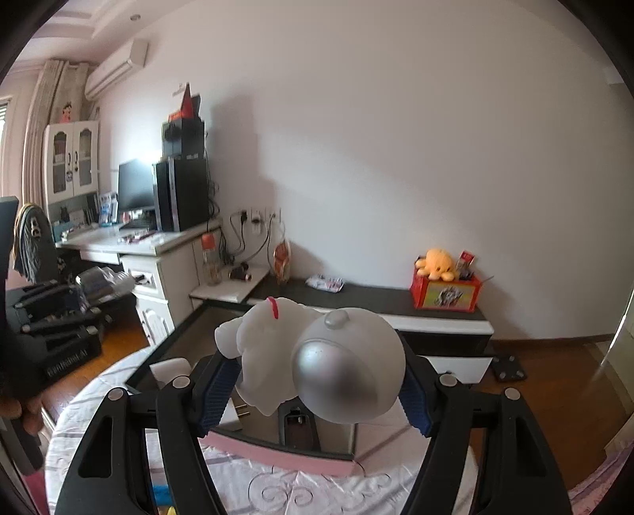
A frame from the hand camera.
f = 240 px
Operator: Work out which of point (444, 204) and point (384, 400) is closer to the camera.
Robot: point (384, 400)
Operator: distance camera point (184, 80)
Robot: 104.7 centimetres
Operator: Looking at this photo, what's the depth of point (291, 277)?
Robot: 135.2 centimetres
